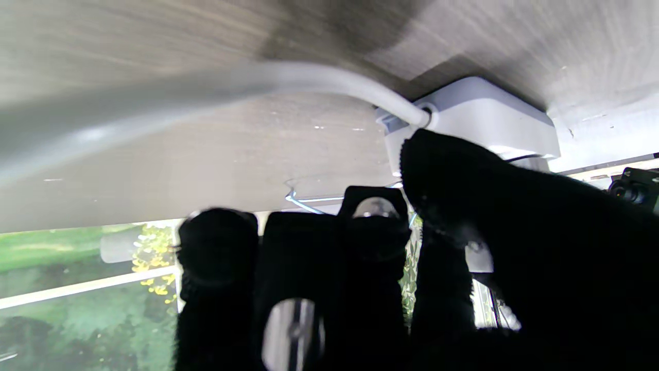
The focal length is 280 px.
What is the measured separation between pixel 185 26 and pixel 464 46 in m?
0.078

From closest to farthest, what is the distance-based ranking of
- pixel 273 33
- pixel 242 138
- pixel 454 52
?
1. pixel 273 33
2. pixel 454 52
3. pixel 242 138

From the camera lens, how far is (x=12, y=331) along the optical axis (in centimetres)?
34.4

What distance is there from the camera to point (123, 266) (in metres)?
0.427

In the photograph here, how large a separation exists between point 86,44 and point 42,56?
12 millimetres

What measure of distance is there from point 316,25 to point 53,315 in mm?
529

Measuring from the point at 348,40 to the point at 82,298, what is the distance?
522 millimetres

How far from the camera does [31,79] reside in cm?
7.1

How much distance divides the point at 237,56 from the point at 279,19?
1.7cm

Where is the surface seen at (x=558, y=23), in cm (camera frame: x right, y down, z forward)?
(6.6, -4.7, 8.2)

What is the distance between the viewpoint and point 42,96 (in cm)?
7.8

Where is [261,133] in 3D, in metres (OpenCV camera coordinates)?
(-0.034, -0.023, 0.129)

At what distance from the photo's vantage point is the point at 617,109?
0.190m

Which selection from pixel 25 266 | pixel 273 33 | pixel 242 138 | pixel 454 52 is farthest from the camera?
pixel 25 266

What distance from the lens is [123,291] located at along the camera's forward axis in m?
0.423

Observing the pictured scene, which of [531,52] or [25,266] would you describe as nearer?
[531,52]

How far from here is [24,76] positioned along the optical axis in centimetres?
6.9

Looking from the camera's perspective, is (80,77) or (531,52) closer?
(80,77)

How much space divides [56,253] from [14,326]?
0.309 ft

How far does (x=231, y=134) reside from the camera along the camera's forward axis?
0.415 ft

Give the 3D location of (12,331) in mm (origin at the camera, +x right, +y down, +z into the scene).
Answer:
(-408, 187, 344)

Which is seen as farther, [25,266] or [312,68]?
[25,266]

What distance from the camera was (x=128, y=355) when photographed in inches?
16.43
